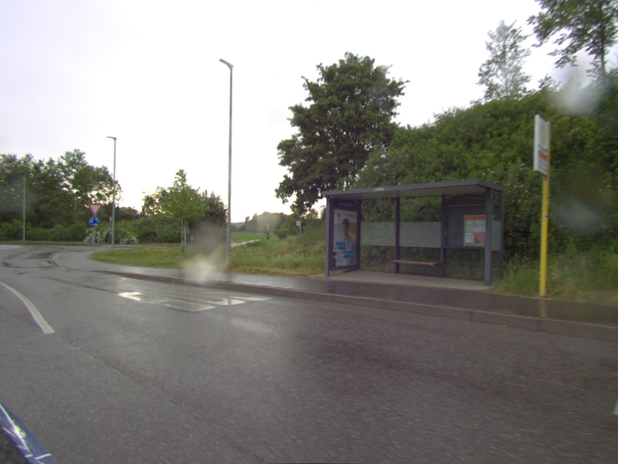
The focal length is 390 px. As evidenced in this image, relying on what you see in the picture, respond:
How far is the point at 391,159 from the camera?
14.3 meters

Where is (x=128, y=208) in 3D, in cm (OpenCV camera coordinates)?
(-2879, -357, 6232)

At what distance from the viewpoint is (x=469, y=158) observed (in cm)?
1184

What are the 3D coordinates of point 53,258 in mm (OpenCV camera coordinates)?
(-15159, 1556, 23285)

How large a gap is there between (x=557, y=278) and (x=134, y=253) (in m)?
24.8

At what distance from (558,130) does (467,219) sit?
13.3 feet

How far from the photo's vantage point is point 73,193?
54.2 meters

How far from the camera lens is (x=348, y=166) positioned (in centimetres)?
1984

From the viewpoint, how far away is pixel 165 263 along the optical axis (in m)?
19.3

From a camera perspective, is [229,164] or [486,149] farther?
[229,164]

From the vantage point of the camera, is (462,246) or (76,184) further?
(76,184)

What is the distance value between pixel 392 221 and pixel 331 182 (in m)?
7.31

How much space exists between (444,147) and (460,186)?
311cm

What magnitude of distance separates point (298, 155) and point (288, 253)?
528 cm

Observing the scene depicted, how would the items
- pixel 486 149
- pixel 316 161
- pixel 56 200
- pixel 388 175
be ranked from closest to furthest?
pixel 486 149 → pixel 388 175 → pixel 316 161 → pixel 56 200

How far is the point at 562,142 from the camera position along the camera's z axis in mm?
10521

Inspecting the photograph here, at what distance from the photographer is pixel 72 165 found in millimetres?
53096

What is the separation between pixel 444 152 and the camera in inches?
527

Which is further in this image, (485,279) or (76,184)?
(76,184)

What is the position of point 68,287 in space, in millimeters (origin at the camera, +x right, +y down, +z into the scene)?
(-7030, 1587, 11461)

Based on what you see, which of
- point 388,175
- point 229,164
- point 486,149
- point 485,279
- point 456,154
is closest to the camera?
point 485,279

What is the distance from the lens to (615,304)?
675 cm

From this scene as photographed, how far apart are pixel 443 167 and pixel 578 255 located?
5.28m
